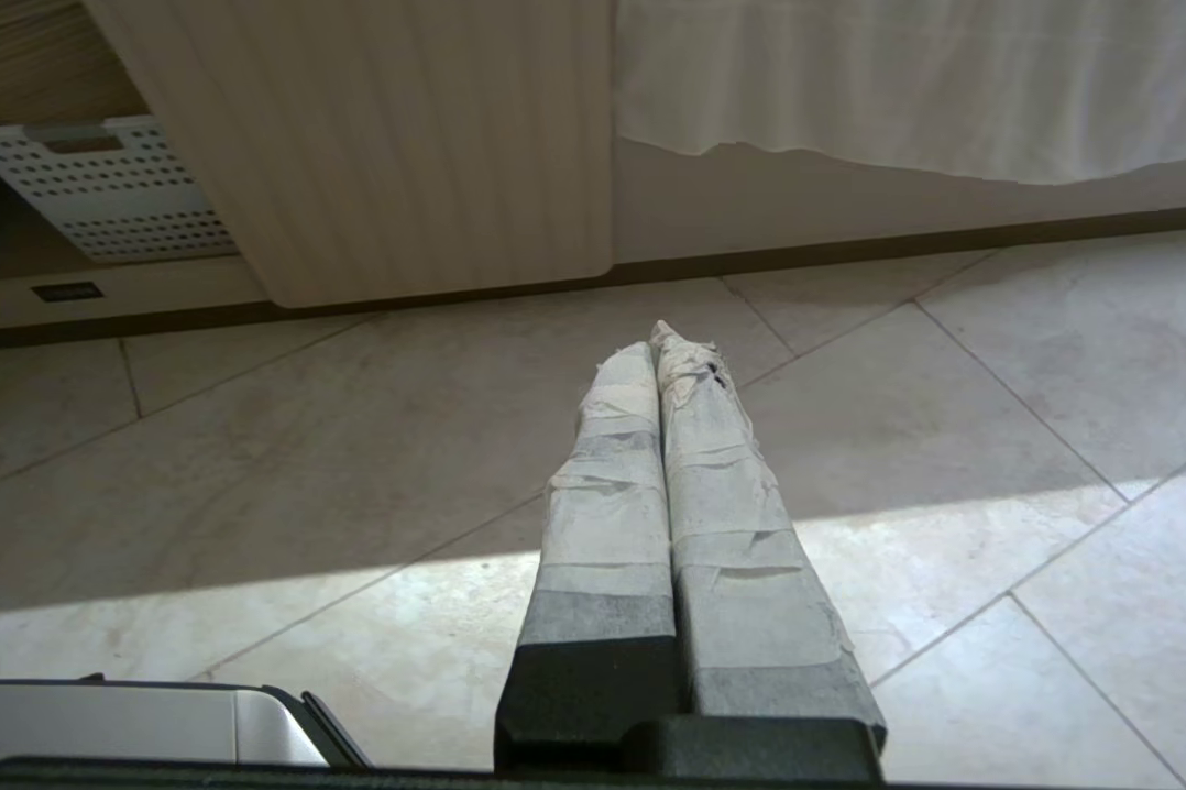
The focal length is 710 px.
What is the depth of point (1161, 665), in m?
0.674
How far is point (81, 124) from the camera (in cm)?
71.8
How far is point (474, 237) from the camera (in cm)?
81.1
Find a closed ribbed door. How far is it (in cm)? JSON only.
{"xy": [387, 142], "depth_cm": 69.1}
